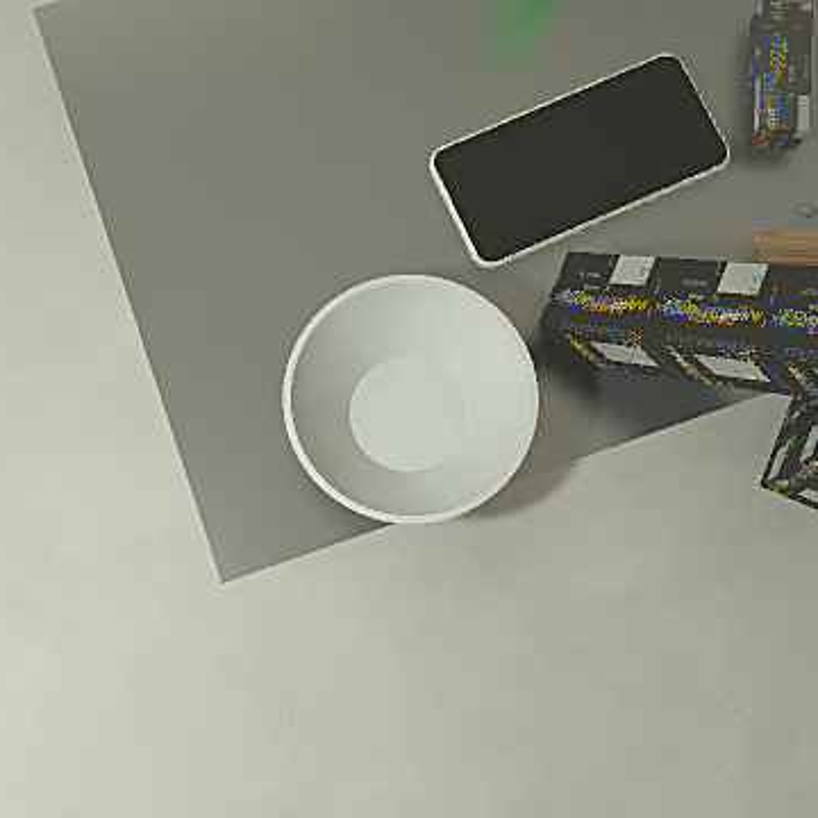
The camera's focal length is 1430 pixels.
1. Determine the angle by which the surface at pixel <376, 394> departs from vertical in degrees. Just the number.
90
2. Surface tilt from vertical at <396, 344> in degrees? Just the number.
39
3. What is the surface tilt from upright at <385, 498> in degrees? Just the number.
35
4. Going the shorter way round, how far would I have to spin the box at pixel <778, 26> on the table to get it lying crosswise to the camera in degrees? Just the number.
86
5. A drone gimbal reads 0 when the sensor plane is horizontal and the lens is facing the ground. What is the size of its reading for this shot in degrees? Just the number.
12
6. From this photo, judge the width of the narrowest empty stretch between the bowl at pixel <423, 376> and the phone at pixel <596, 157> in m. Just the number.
0.045
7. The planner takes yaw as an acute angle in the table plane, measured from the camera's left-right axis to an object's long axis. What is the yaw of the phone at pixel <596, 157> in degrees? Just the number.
25
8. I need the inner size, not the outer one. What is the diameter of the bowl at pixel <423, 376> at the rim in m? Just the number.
0.118
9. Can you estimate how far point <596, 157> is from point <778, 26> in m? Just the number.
0.119
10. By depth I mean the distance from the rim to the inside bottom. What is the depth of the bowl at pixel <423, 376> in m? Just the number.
0.040
